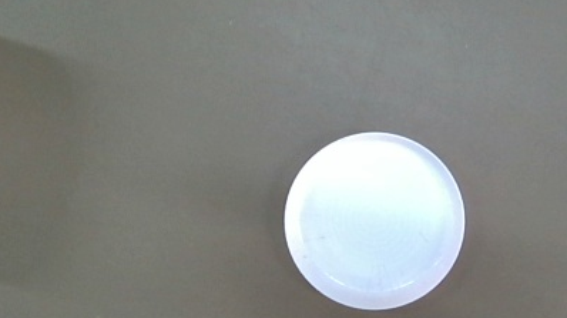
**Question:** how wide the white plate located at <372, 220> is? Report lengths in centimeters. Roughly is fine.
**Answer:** Just about 18 centimeters.

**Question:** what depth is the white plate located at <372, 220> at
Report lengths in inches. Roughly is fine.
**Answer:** The depth is 23 inches.

